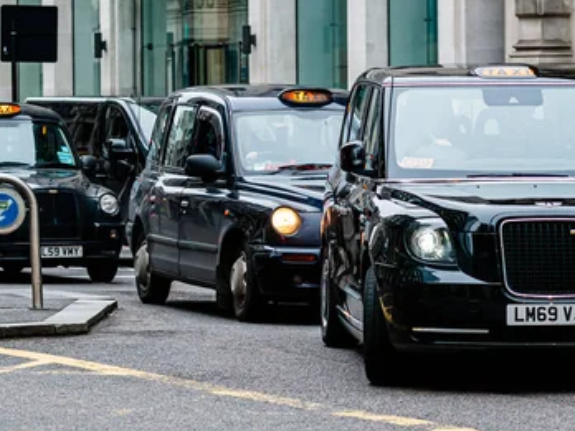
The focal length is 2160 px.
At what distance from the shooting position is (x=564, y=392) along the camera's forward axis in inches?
441

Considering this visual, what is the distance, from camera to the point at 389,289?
36.5 feet

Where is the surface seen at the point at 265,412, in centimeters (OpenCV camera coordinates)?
(-11, 95, 1048)

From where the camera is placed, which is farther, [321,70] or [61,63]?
[61,63]

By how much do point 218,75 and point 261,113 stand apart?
21.5m

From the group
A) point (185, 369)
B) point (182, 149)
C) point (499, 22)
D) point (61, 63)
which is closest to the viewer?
point (185, 369)

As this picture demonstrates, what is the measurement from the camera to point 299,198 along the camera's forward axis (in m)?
15.7

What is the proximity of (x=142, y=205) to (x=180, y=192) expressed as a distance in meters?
1.21

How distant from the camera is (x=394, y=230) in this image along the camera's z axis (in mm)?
11185

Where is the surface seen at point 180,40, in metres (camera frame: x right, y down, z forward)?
(-1.95, -3.21, 39.63)

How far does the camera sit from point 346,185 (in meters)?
13.0

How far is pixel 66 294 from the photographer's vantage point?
17.4 meters

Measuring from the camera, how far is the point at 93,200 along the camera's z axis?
21328 millimetres

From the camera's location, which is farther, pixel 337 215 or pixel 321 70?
pixel 321 70

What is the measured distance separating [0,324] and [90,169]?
27.5 ft

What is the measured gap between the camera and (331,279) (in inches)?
522

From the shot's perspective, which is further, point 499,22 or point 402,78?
point 499,22

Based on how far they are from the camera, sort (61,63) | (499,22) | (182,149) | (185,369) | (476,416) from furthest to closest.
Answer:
(61,63) > (499,22) > (182,149) > (185,369) > (476,416)

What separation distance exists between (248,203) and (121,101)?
33.6ft

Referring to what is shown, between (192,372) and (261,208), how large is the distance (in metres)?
3.59

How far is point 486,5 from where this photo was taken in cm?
3199

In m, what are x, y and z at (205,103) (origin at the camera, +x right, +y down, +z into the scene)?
(-0.65, -0.90, 17.31)

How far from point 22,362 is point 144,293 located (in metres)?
5.45
